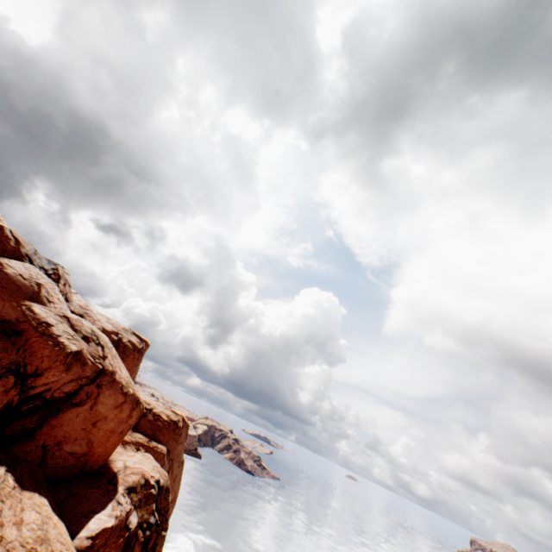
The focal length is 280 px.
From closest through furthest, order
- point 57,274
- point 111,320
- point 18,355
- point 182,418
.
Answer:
point 18,355 < point 57,274 < point 111,320 < point 182,418

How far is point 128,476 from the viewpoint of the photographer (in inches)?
1113

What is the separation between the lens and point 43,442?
24172 mm

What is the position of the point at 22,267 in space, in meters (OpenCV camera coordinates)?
(-24.32, -0.79, 26.52)

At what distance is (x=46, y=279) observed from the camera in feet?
92.2

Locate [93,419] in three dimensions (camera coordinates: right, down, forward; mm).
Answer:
(-17990, 14162, 27219)

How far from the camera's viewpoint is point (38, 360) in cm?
2255

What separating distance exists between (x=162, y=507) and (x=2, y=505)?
62.9 ft

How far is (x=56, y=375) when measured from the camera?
23500mm

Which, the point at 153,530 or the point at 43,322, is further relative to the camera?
the point at 153,530

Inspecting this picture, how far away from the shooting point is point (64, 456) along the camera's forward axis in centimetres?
2531

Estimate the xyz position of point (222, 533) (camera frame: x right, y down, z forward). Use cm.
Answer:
(-1202, 5743, 6156)

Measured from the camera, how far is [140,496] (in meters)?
27.2

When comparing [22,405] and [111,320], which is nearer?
[22,405]

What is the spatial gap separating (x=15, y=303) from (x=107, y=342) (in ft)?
33.3

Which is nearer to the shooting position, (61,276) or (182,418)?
(61,276)

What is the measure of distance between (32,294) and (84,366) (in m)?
8.16

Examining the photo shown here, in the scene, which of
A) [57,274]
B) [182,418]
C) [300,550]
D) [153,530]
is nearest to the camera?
[153,530]

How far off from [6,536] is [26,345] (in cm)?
1284

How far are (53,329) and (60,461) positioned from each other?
12.1 meters

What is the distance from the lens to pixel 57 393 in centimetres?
2405

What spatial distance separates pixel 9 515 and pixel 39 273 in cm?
2036

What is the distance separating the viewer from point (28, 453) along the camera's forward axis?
23.5 meters
